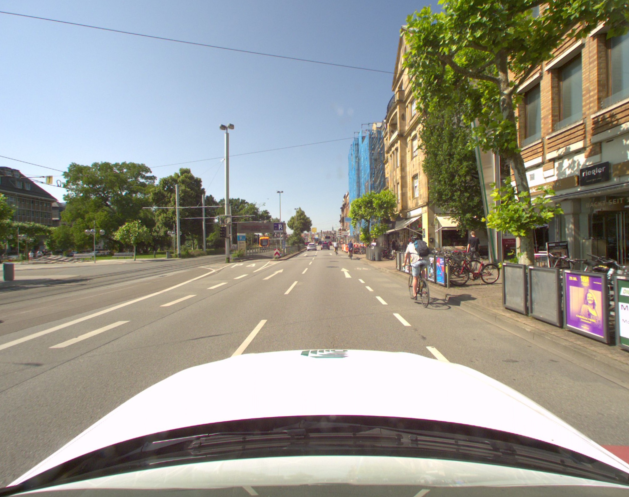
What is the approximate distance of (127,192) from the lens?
197 ft

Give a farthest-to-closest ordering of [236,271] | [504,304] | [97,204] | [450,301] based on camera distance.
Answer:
[97,204]
[236,271]
[450,301]
[504,304]

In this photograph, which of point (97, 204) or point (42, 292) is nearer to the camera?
point (42, 292)

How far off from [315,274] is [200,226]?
44.6m

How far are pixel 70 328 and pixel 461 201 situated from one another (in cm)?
1936

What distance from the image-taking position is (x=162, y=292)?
10.8 m

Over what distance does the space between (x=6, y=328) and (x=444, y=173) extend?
20.5 metres

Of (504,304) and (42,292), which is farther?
(42,292)

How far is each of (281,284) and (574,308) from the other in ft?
28.3

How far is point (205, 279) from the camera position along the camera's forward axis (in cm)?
1416

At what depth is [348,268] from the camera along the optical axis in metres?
17.2

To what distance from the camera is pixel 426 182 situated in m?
22.5

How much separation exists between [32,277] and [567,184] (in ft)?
99.5

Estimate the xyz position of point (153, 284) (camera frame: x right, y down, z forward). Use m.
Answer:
(-7.54, 1.65, 13.66)

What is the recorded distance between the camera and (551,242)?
9.38m

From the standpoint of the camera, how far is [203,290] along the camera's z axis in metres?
10.6

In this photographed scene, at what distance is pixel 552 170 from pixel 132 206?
66064 mm

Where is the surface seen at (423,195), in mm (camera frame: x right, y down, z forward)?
(8894, -4258, 23008)

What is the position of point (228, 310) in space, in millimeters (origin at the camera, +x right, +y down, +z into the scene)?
(-2067, 1482, 6988)

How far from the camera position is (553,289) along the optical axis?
4.69 m

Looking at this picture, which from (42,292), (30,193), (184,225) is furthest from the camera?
(30,193)

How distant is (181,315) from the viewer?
6845 millimetres

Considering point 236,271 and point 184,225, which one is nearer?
point 236,271
